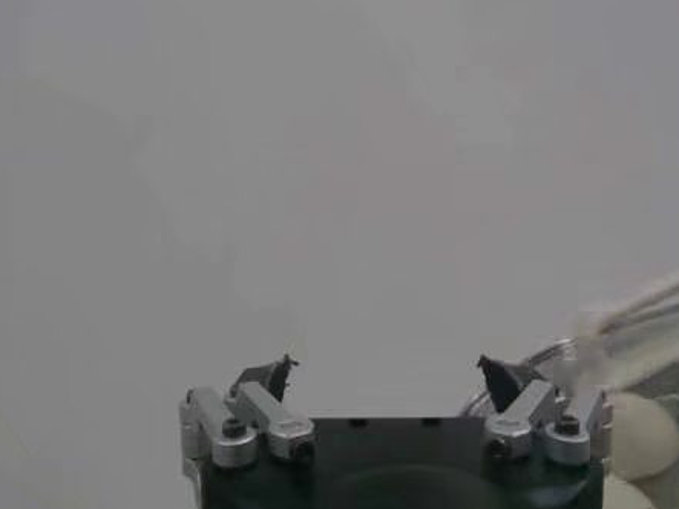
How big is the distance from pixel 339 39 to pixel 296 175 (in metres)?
0.182

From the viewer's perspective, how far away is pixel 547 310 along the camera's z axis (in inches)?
25.88

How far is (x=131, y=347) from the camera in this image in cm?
63.3

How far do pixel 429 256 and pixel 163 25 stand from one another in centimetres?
44.4

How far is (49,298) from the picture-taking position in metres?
0.626

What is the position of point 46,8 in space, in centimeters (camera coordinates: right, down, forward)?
(-35.6, -29.9, 62.2)

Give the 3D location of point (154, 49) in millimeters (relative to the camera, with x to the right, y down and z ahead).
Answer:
(-230, -254, 633)

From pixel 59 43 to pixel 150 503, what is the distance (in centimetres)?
58.0

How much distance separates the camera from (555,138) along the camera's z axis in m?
0.651

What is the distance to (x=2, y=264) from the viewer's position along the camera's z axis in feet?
2.038

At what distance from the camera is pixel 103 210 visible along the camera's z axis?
0.628 metres

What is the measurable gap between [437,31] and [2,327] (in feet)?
2.141

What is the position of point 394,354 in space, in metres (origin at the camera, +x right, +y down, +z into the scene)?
(0.072, 0.130, 0.652)

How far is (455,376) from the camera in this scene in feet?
2.114

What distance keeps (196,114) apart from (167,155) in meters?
0.063

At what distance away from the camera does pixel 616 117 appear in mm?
649

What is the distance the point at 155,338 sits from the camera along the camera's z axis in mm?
635

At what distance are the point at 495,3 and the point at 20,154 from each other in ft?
2.039
